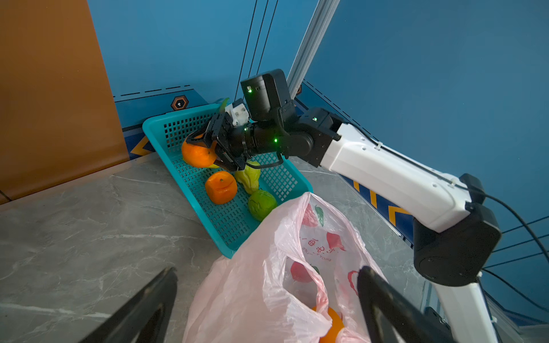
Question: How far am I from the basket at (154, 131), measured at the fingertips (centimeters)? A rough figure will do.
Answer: 45

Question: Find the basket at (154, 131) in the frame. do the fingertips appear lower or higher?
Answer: lower

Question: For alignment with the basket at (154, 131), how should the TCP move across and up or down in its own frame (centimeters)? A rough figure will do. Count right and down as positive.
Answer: [-25, 4]

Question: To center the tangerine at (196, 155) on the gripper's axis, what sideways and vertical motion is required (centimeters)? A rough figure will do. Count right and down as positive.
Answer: [-15, 7]

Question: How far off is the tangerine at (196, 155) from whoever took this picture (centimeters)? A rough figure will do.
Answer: 41

